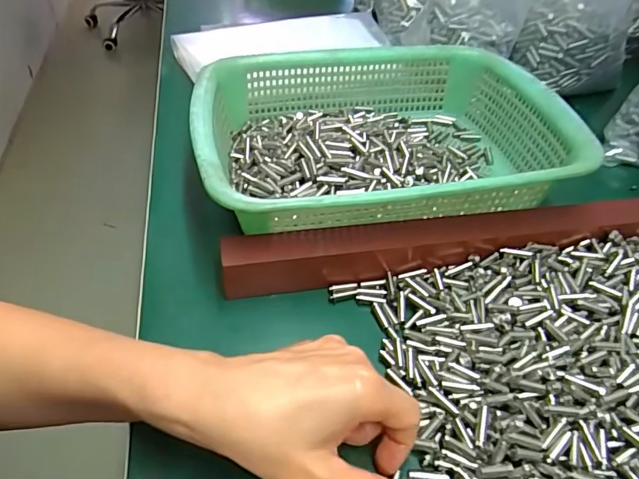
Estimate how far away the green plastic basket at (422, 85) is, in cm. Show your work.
Endpoints: (192, 153), (580, 116)
Actual size ≈ 33.9 cm
Size in pixels = √((580 − 192)² + (153 − 116)²) = 390 px
Focal length ≈ 460 px
Depth = focal length × actual size / size in pixels = 460 × 33.9 / 390 = 40.0 cm
